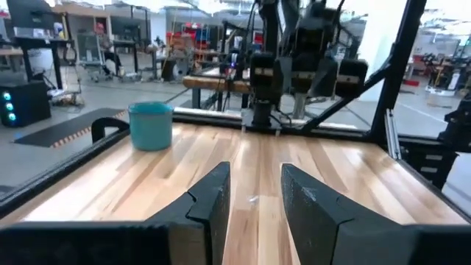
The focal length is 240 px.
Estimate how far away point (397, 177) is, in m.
0.542
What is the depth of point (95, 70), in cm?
528.2
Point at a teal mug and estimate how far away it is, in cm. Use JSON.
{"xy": [149, 113], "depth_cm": 54.3}
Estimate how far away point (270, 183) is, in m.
0.478
